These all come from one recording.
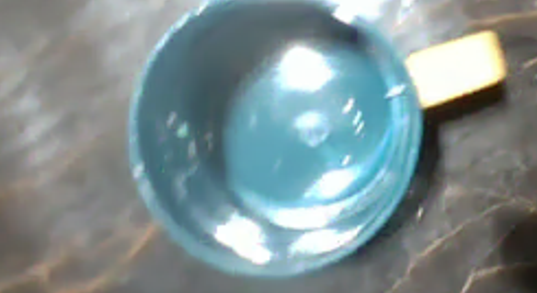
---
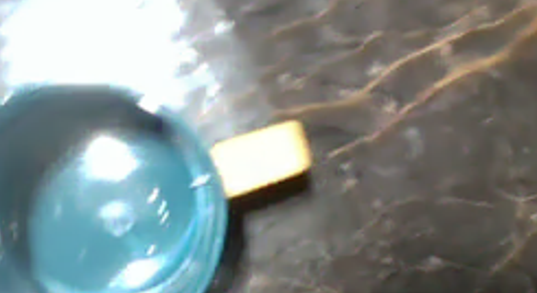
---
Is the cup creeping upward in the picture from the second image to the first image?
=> Yes
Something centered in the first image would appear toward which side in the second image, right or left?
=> Left
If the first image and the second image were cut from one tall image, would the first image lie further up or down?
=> Down
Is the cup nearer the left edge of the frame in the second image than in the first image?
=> Yes
